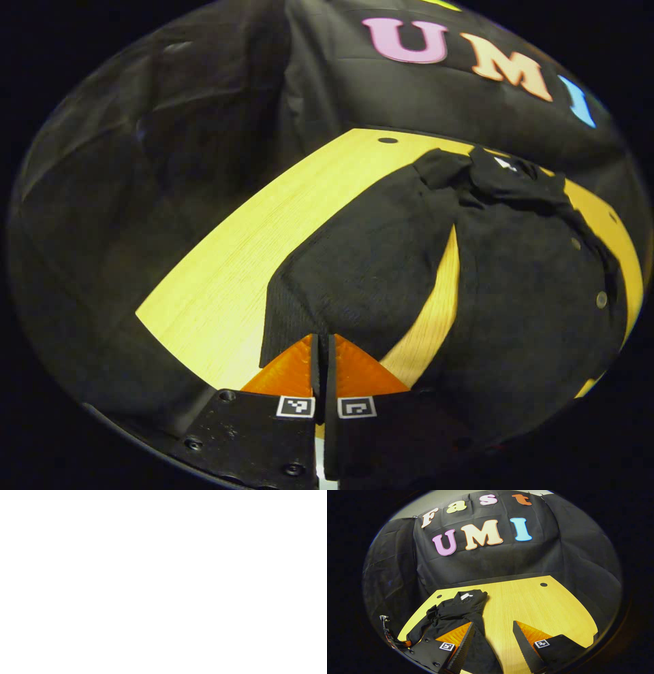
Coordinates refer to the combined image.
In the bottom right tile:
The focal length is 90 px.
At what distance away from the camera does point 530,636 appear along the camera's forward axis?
0.266ft

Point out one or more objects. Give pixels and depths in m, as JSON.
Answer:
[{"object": "garment", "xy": [459, 613], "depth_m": 0.364}]

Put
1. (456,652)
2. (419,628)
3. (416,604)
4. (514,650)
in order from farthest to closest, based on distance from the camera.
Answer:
(416,604), (419,628), (514,650), (456,652)

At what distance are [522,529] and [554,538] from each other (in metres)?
0.398

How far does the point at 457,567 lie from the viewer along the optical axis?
853mm

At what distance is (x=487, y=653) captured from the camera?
181 mm

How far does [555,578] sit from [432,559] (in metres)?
1.432

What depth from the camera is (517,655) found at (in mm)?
168

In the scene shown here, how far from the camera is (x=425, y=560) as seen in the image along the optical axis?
30.33 inches

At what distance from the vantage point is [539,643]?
0.057 metres

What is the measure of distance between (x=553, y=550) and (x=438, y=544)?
4.085ft

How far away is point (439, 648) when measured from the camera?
0.049 metres

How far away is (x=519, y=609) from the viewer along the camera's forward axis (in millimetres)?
370

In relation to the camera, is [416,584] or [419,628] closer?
[419,628]

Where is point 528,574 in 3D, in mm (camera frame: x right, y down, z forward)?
(416, -103, 918)

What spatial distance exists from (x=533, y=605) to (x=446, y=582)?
2.804ft

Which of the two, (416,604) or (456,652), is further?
(416,604)

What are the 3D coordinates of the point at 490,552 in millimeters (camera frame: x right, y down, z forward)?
(0, -331, 836)
